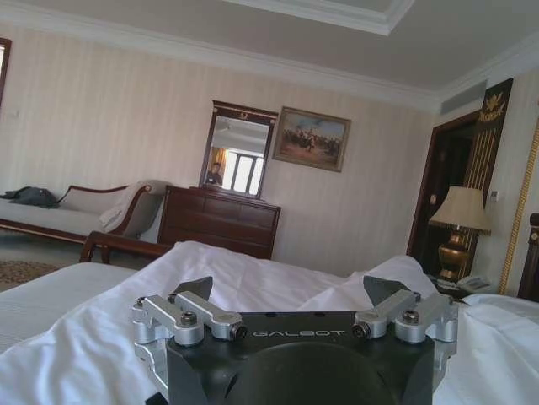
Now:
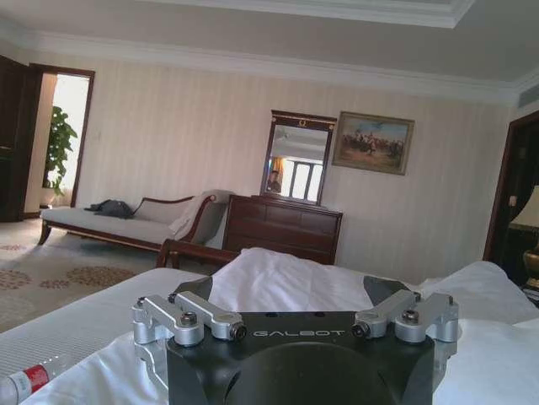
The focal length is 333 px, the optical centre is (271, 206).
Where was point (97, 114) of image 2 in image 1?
[14, 89]
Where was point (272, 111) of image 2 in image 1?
[213, 102]
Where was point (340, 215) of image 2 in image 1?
[279, 209]
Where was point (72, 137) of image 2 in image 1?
out of view
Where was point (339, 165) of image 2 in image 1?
[280, 160]
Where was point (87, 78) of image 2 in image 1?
[2, 48]
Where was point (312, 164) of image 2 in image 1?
[254, 158]
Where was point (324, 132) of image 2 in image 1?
[266, 125]
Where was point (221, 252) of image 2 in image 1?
[152, 246]
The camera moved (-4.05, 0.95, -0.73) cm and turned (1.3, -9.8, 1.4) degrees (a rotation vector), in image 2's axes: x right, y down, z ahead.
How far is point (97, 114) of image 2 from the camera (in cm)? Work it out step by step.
Same point in image 1: (14, 89)
Lens distortion: small
Without the rotation = (14, 89) rotated by (-1.3, 9.8, -1.4) degrees = (94, 114)
Shift in x = 94 − 97 = -3 px, too small to triangulate
Depth by eye ≈ 411.4 cm
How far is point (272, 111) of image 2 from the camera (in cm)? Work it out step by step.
Same point in image 1: (213, 102)
Lens distortion: small
Without the rotation = (213, 102) rotated by (-1.3, 9.8, -1.4) degrees = (268, 113)
Shift in x = 268 − 272 = -4 px, too small to triangulate
Depth by eye ≈ 371.2 cm
